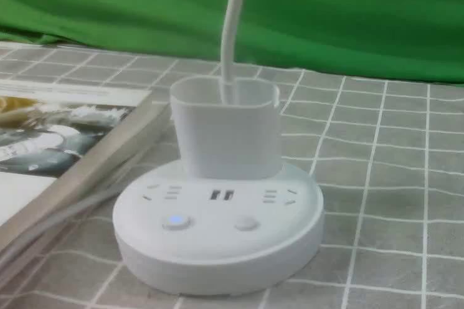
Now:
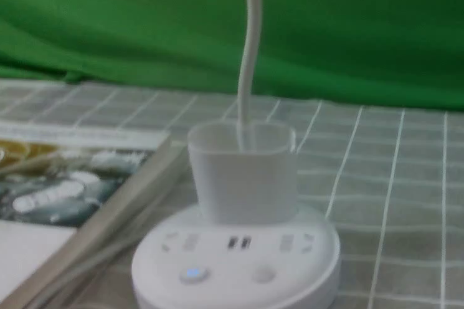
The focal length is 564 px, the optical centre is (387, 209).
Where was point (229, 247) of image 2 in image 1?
[212, 198]
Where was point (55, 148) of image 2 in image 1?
[32, 102]
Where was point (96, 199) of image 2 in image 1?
[75, 151]
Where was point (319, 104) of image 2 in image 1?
[301, 73]
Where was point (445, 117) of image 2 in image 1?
[427, 88]
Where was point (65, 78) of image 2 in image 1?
[41, 41]
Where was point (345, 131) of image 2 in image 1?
[328, 99]
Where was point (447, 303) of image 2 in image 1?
[429, 255]
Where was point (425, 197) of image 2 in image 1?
[408, 161]
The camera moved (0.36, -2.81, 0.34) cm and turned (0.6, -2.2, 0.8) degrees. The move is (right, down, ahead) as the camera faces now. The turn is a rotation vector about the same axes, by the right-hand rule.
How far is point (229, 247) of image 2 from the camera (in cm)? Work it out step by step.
In image 1: (212, 198)
Lens distortion: small
Corrected for the turn = (212, 198) rotated by (-0.6, 2.2, -0.8) degrees = (235, 206)
Parallax in y = 206 - 247 = -41 px
Pixels from centre = 206 - 209 = -3 px
Depth = (focal length × move down - pixels from centre × move ahead) / parallax = (564 × (-2.81) - (-3) × 0.34) / (-41) = (-1584.84 - (-1.02)) / (-41) = -1583.82 / (-41) = 38.6 cm
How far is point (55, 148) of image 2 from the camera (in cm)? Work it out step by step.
In image 1: (32, 102)
Lens distortion: small
Corrected for the turn = (32, 102) rotated by (-0.6, 2.2, -0.8) degrees = (61, 115)
Parallax in y = 115 - 148 = -33 px
Pixels from centre = 115 - 209 = -94 px
Depth = (focal length × move down - pixels from centre × move ahead) / parallax = (564 × (-2.81) - (-94) × 0.34) / (-33) = (-1584.84 - (-31.96)) / (-33) = -1552.88 / (-33) = 47.1 cm
